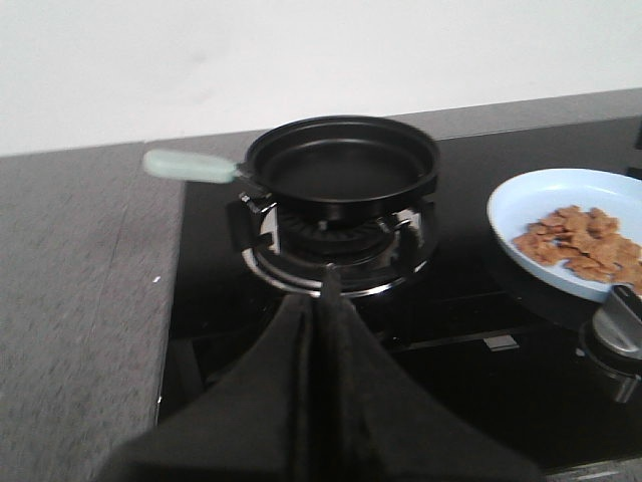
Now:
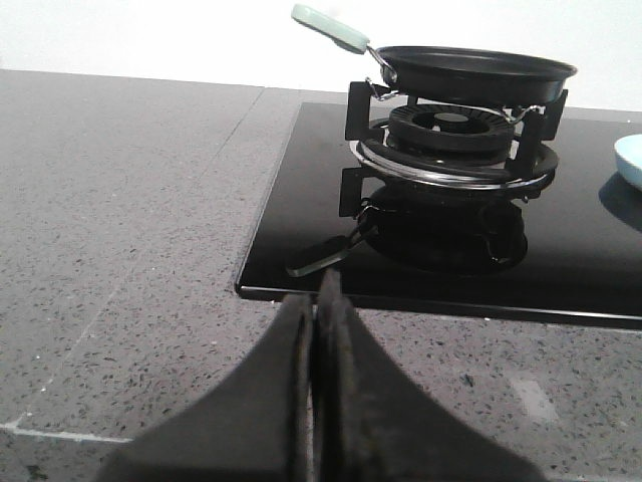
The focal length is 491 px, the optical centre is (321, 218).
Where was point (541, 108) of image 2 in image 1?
[414, 209]
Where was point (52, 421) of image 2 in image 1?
out of view
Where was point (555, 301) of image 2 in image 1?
hidden
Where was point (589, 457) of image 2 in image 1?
out of view
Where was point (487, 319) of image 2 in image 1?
out of view
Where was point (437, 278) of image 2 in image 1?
hidden
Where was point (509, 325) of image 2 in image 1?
out of view
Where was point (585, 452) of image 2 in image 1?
out of view
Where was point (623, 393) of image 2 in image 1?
out of view
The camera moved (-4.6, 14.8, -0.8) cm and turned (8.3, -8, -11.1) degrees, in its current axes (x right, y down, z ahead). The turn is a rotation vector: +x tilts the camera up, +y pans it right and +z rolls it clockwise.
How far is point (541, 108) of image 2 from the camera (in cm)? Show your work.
Same point in image 1: (414, 209)
Lens distortion: small
With the camera's turn undone = (414, 209) rotated by (-8.3, 8, 11.1) degrees = (481, 307)
Parallax in y = 307 − 108 = 199 px
Pixels from centre = 307 − 218 = 89 px
Depth = (focal length × move down − pixels from centre × move ahead) ÷ parallax = (491 × 14.8 − 89 × (-0.8)) ÷ 199 = (7266.8 − (-71.2)) ÷ 199 = 7338 ÷ 199 = 36.9 cm
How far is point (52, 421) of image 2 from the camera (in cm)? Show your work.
Same point in image 1: out of view, so can't triangulate
Depth ≈ 17.7 cm
